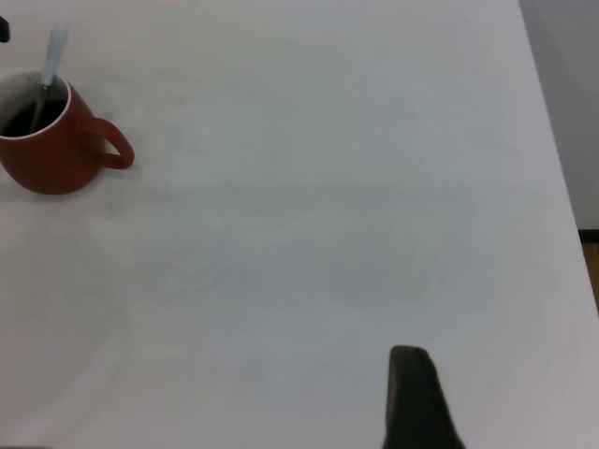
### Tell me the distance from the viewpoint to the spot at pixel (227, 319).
about 505 mm

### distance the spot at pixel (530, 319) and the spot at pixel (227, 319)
about 267 mm

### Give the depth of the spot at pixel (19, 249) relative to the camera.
about 540 mm

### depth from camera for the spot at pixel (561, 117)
about 944 mm

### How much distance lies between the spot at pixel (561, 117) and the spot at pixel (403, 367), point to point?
about 953 mm

